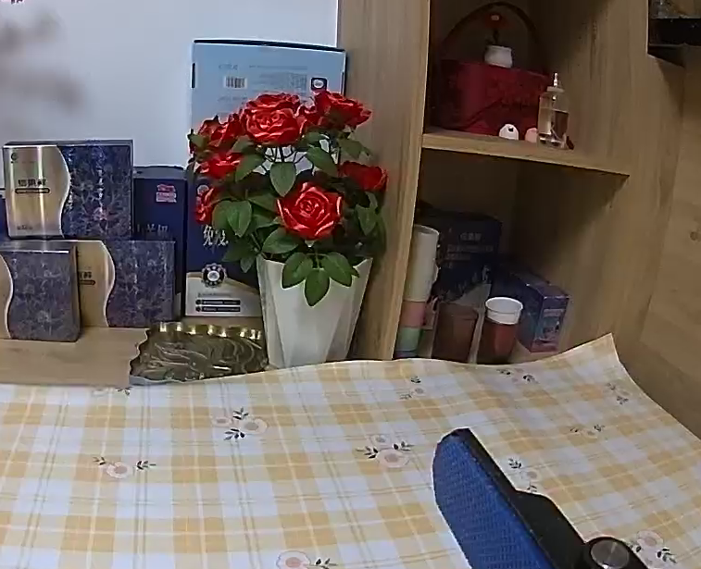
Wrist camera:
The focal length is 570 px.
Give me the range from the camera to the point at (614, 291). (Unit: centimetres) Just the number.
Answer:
94.3
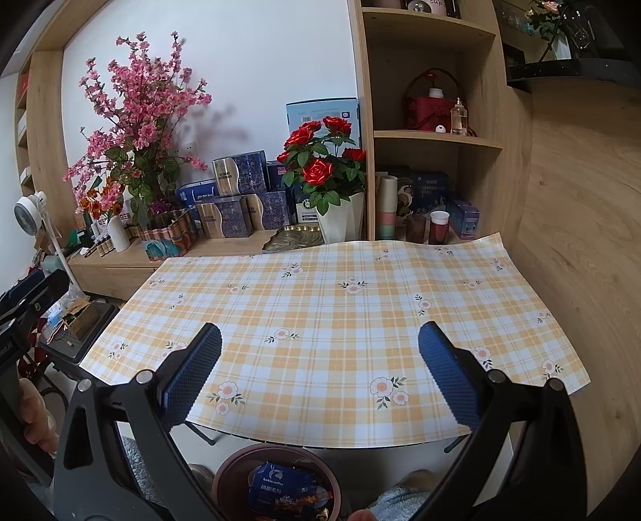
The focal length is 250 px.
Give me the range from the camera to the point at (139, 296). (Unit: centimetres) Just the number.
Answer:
62.2
